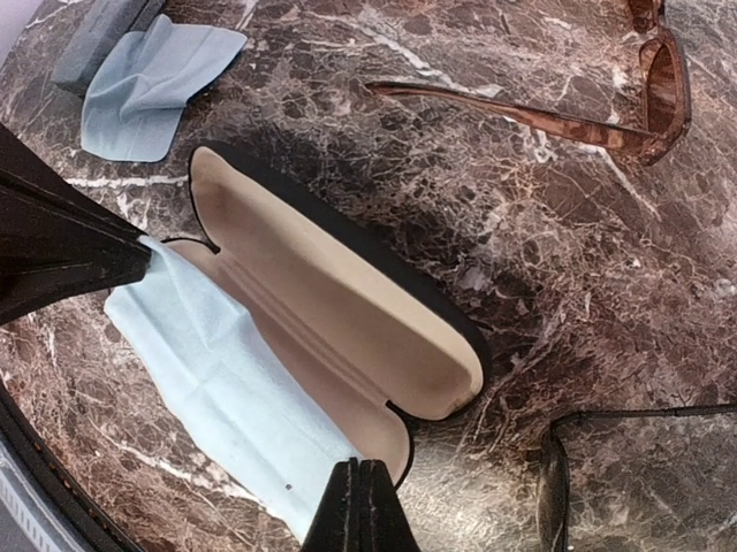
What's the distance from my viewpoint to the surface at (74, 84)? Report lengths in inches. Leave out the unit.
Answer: 8.9
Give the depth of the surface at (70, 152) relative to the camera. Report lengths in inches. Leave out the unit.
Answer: 10.0
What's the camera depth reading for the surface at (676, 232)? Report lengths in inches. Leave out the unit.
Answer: 5.7
